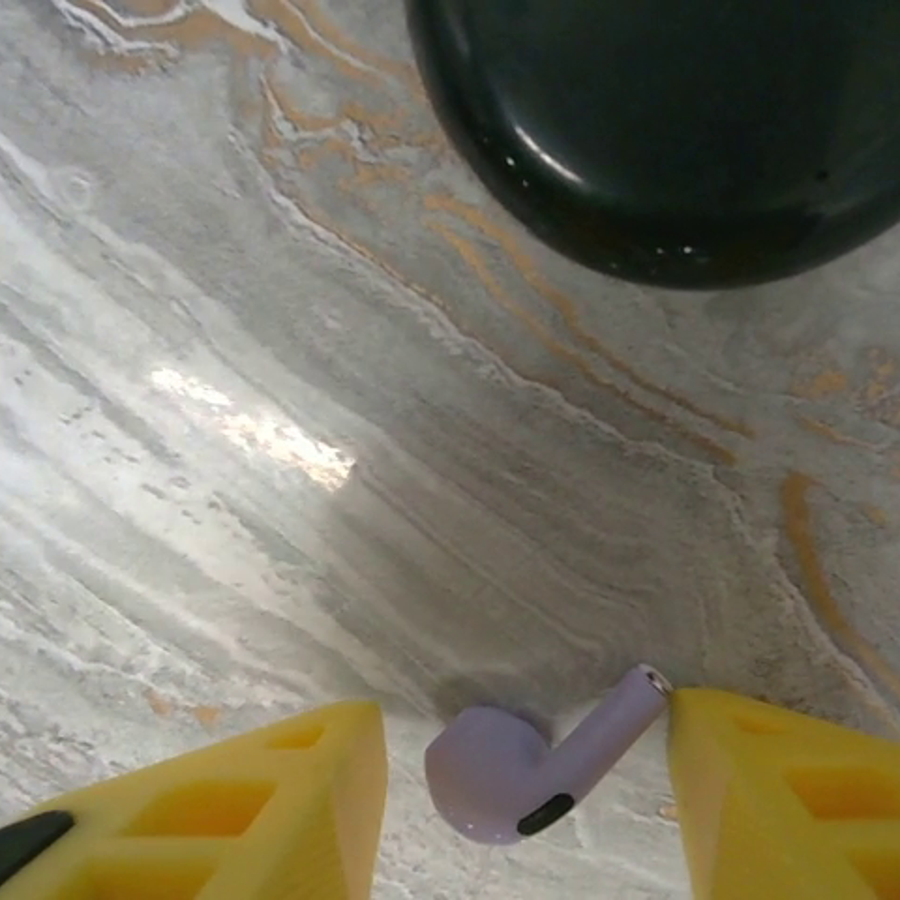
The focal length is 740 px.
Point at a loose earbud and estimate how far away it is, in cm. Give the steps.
Pixel: (525, 760)
Endpoints: (430, 790), (638, 738)
Size in the image = sqrt((638 - 430)^2 + (790 - 738)^2) = 214 px
True size ≈ 2.7 cm
Depth = focal length * true size / size in the image = 740 * 2.7 / 214 = 9.3 cm
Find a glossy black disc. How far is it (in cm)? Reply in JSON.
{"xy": [722, 113], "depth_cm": 5.4}
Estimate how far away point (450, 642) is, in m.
0.10
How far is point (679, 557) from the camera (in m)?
0.09
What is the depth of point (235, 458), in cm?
9.1
